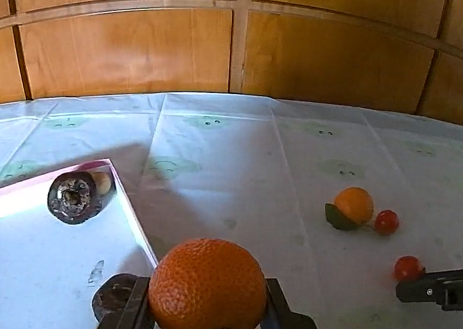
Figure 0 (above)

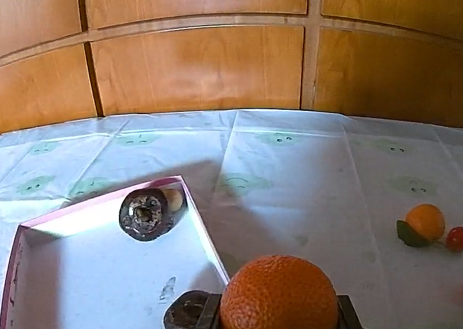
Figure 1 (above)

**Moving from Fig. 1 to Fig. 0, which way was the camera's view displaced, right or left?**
right

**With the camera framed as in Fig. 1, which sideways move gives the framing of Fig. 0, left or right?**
right

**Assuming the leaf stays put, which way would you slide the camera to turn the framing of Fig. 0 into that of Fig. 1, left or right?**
left

